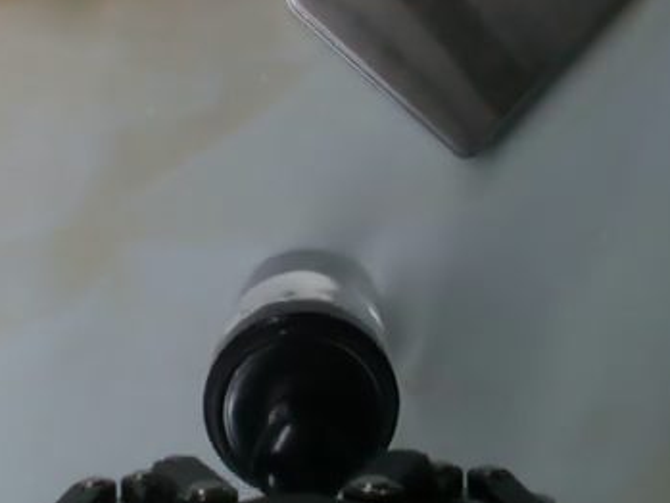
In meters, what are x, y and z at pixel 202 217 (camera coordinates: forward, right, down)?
(0.386, -0.059, -0.015)

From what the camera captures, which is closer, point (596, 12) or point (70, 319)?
point (596, 12)

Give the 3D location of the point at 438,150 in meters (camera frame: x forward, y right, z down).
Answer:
(0.379, 0.045, -0.044)

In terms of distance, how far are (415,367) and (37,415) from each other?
17.7 centimetres

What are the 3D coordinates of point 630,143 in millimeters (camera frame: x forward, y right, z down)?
(378, 127, -47)

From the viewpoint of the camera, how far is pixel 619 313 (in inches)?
15.45

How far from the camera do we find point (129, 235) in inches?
15.24

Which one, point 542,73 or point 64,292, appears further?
point 64,292

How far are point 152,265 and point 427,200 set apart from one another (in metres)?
0.127

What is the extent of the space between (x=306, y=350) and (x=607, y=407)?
0.203 m

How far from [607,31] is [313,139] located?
0.433 feet

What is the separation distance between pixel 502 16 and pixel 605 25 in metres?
0.048

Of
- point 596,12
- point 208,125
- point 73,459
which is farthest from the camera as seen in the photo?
point 73,459

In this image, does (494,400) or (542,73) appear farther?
(494,400)

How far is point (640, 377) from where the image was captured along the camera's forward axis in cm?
39.8

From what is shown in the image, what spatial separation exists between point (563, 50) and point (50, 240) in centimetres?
23.7

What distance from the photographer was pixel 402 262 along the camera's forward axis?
15.30 inches

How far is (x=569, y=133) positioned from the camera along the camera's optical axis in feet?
1.237

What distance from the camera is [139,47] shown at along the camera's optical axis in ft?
1.218

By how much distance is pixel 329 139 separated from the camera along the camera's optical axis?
14.90 inches

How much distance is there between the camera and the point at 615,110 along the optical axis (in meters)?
0.375

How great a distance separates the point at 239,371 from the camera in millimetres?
261

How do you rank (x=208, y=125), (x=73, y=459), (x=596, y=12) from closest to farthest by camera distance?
1. (x=596, y=12)
2. (x=208, y=125)
3. (x=73, y=459)
